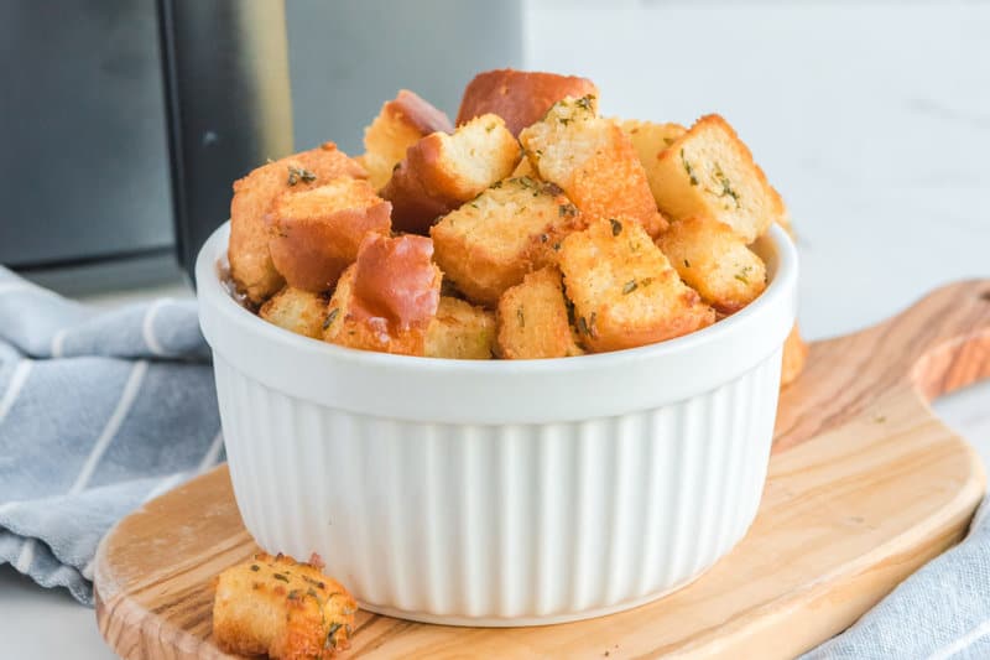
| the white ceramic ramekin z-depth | 44.5 centimeters |
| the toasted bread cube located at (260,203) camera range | 47.8 centimeters |
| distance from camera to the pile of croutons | 45.4 centimeters |
